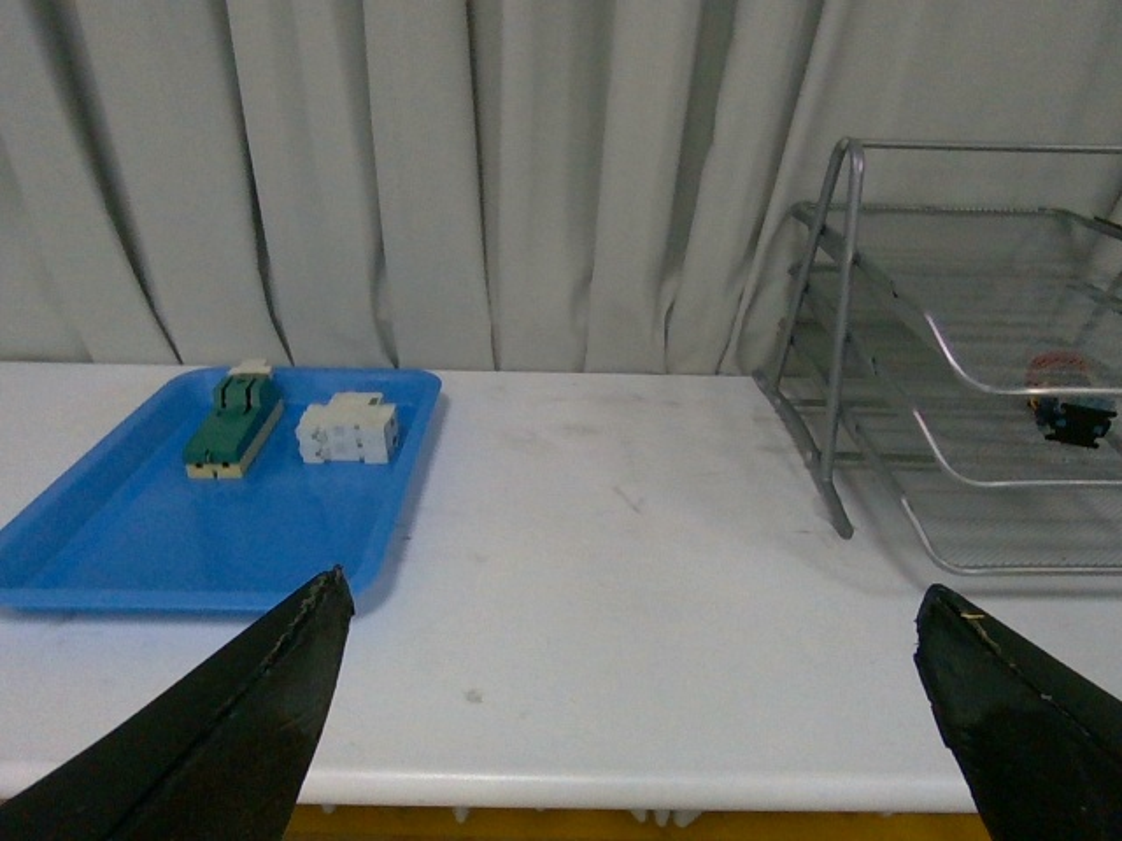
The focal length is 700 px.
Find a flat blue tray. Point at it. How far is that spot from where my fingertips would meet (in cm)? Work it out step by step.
Where the fingertips would meet: pixel (622, 578), depth ≈ 10.2 cm
Flat blue tray: pixel (106, 544), depth ≈ 50.7 cm
Forward = object depth - fingertip depth = 50.7 - 10.2 = 40.5 cm
Right of the fingertips ≈ -34.1 cm
Down from the fingertips ≈ 6.1 cm
Total distance = √(forward² + right² + down²) = √(40.5² + (-34.1)² + 6.1²) = 53.3 cm
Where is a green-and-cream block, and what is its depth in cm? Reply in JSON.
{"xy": [234, 430], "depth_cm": 58.5}
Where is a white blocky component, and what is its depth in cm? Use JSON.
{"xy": [346, 430], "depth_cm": 58.3}
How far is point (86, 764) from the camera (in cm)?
6.4
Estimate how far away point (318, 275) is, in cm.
68.4
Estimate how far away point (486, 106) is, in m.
0.60
